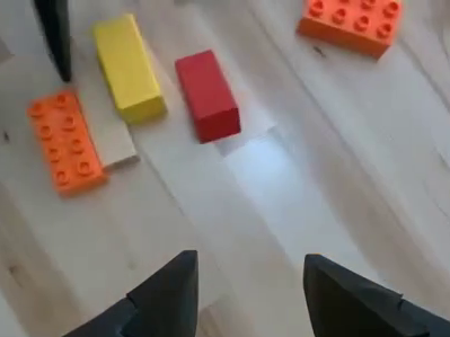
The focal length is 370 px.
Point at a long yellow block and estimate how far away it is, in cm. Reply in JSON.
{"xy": [117, 37], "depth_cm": 23.6}
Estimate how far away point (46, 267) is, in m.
0.250
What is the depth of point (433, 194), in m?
0.254
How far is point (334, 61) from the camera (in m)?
0.263
